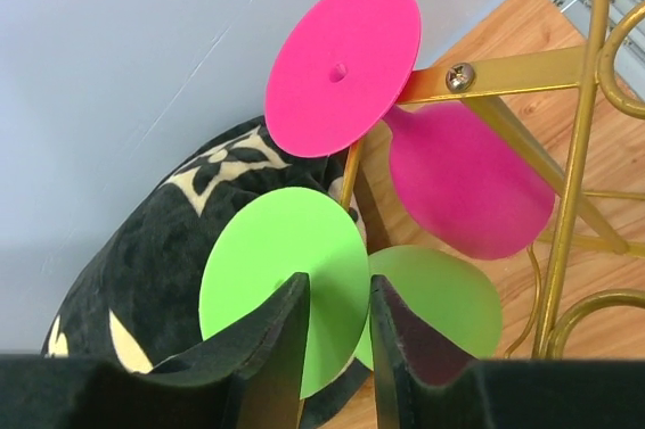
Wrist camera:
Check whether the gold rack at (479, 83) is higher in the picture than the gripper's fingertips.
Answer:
Yes.
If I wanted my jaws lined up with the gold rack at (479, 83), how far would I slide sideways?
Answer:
About 44 mm to the right, I think.
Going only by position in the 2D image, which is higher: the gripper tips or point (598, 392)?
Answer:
In the 2D image, the gripper tips appear higher than point (598, 392).
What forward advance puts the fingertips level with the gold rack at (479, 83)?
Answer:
40 mm along the approach axis.
